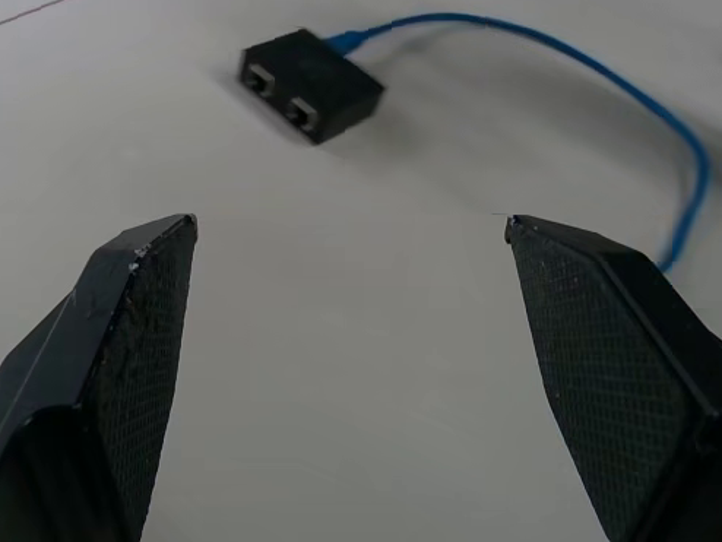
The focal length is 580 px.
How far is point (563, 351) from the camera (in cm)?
8.2
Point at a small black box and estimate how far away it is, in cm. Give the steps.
Pixel: (295, 73)
Edges: (260, 44), (358, 122)
Apparent size = √((358 - 260)² + (122 - 44)²) = 125 px
Physical size ≈ 5.8 cm
Depth = focal length · physical size / apparent size = 580 · 5.8 / 125 = 26.9 cm
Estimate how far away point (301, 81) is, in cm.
25.4
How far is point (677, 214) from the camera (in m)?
0.275
